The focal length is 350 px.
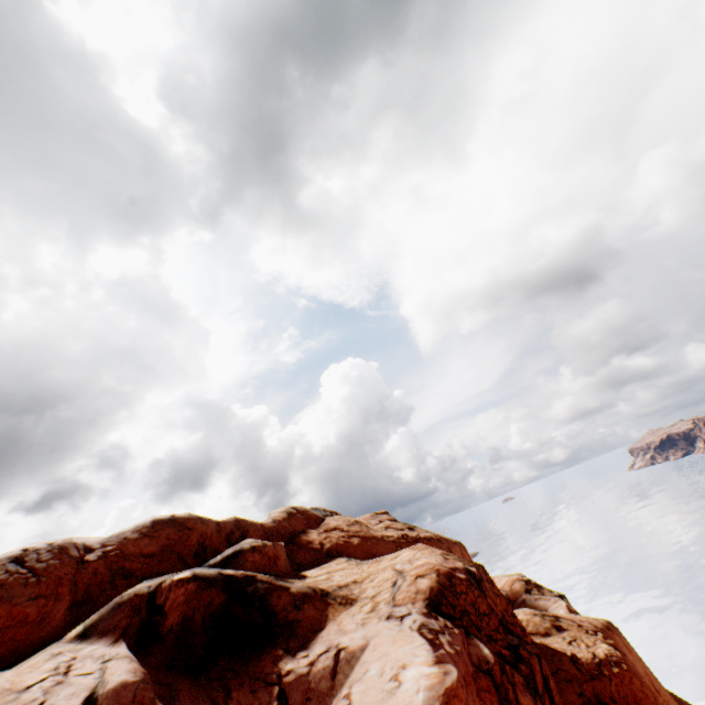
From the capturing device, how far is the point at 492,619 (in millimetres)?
17094

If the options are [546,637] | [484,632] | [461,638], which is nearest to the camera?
[461,638]

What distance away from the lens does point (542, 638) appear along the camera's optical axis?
2289 centimetres

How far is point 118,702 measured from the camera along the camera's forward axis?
1131 centimetres

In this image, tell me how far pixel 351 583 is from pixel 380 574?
1776 mm

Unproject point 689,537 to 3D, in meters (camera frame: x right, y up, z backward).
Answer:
(74.94, -41.09, -78.50)

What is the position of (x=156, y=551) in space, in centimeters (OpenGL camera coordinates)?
(-1192, -1212, -2148)

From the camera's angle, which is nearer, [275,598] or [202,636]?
[202,636]

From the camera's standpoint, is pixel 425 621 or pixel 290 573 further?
pixel 290 573

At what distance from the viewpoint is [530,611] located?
25.9 m

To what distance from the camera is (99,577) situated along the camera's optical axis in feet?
63.5

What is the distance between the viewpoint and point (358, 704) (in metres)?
12.6

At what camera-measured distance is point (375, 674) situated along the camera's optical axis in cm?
1351

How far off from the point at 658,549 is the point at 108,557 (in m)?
106

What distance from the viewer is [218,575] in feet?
59.7

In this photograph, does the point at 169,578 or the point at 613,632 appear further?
the point at 613,632

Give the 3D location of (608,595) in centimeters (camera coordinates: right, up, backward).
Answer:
(4900, -4647, -6744)

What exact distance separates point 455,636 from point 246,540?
1493cm

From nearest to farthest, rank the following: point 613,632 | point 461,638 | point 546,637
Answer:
point 461,638 < point 546,637 < point 613,632

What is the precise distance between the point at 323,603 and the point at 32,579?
1486 centimetres

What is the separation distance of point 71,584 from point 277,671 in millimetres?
12597

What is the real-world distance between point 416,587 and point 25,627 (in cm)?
1903

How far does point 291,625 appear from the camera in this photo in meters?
17.0
